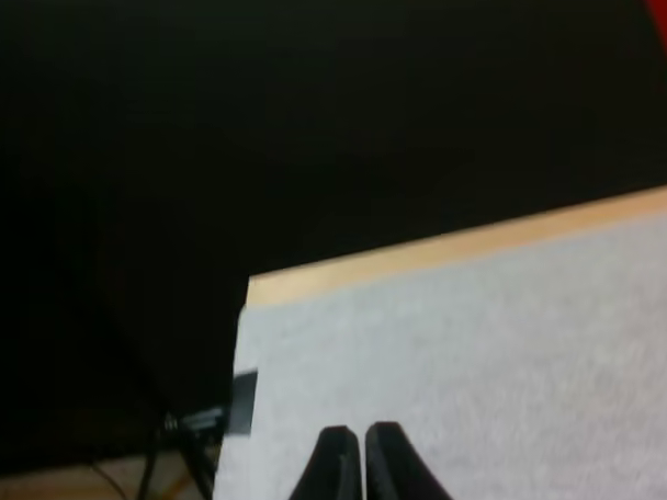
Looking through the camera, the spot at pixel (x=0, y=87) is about 96.2 centimeters away.
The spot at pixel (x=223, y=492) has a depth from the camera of 56.2 centimeters.
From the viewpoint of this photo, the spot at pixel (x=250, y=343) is 68.1 centimeters away.
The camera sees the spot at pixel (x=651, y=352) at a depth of 53.5 centimeters.
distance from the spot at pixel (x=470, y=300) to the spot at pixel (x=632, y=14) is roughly 46.0 centimeters
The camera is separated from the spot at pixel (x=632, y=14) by 83.0 centimeters.
